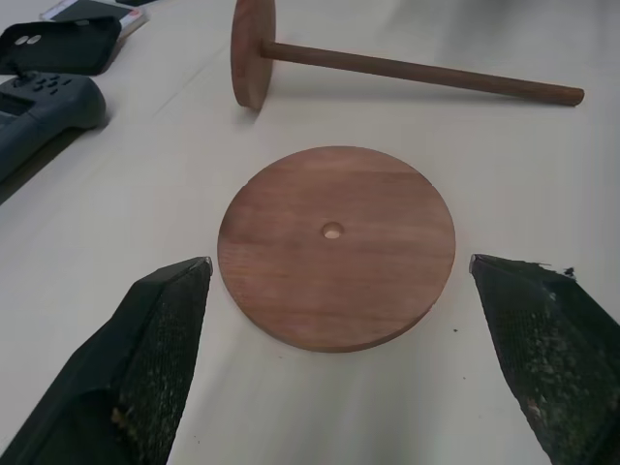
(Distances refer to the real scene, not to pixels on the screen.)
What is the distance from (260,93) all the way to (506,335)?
26.6cm

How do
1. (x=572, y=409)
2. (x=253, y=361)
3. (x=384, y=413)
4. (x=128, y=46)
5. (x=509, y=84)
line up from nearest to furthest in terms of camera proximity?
(x=572, y=409) < (x=384, y=413) < (x=253, y=361) < (x=509, y=84) < (x=128, y=46)

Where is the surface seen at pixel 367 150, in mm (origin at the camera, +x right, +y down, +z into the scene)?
(39, -56, 258)

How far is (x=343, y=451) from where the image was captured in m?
0.170

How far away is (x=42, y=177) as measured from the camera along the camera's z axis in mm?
300

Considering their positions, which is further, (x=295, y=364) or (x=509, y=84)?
(x=509, y=84)

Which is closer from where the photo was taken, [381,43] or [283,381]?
[283,381]

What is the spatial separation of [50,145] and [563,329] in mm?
376

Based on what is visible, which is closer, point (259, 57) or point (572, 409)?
point (572, 409)

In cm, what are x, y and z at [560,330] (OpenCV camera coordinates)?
(4.5, 1.7, 6.7)

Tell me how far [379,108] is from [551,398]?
0.848 feet

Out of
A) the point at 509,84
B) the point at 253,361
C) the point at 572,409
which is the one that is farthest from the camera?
the point at 509,84

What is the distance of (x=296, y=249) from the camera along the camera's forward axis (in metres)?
0.221

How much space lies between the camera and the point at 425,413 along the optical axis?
17.4 cm

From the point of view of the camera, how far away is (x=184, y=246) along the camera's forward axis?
24.5 cm

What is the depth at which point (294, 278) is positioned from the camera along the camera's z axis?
0.212 m

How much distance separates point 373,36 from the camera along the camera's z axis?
1.140ft

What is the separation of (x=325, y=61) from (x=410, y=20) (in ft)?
0.430

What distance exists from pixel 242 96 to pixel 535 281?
24.7 centimetres

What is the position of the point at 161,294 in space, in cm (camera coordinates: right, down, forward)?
(-2.8, 1.2, 7.2)

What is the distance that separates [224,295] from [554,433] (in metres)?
0.179

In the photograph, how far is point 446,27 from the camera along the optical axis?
0.344m

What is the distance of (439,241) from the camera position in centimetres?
21.4
